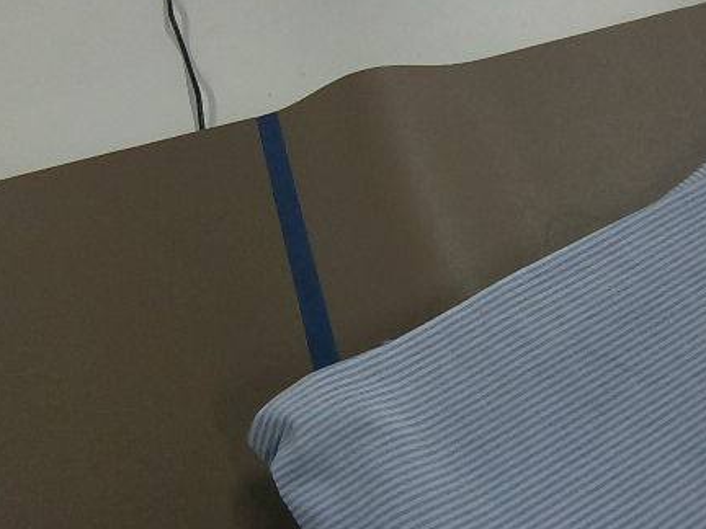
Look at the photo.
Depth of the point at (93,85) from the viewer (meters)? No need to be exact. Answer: 0.53 meters
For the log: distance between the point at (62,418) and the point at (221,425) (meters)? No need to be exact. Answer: 0.06 meters
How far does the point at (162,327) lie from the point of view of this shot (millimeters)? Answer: 298 millimeters
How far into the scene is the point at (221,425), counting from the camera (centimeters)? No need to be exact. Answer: 27 centimeters
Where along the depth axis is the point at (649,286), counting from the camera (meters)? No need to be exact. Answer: 0.27 meters
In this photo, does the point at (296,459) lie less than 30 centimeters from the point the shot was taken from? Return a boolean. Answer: true
